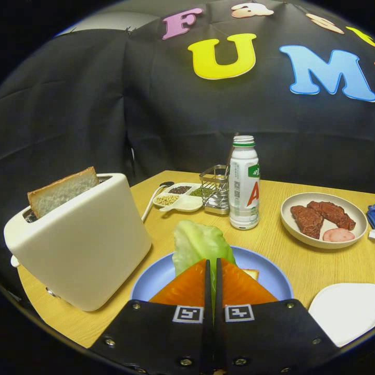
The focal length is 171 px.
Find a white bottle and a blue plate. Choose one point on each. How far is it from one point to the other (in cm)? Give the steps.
White bottle: at (245, 183), depth ≈ 30.2 cm
Blue plate: at (273, 276), depth ≈ 20.5 cm
Offset in the image plane ≈ 15.9 cm
Depth offset = 30.2 - 20.5 = 9.7 cm
Distance = √(offset in the image plane² + depth offset²) = √(15.9² + 9.7²) = 18.6 cm
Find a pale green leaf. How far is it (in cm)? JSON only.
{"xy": [200, 242], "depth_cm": 15.6}
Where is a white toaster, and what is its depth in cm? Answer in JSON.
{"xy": [82, 244], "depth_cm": 15.1}
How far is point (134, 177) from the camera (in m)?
0.99
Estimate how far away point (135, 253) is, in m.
0.25
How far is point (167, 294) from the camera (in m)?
0.08
